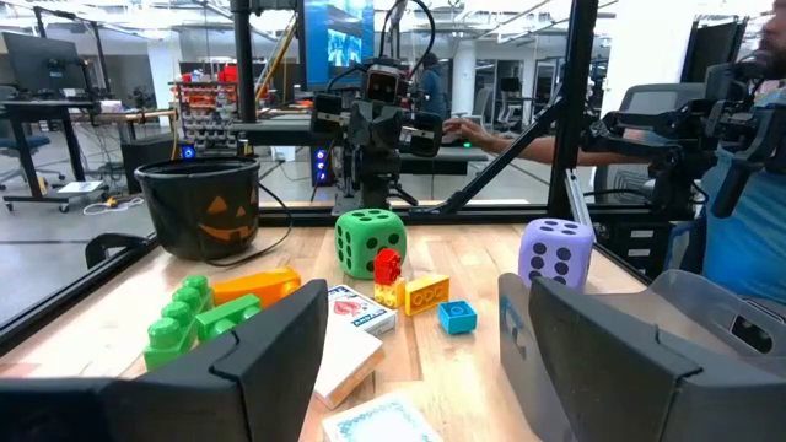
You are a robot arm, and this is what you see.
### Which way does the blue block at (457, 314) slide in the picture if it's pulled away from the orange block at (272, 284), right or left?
right

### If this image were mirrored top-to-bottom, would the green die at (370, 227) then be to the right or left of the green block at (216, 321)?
right

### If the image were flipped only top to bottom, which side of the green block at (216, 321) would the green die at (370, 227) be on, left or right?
right

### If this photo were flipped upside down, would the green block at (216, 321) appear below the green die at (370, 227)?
no

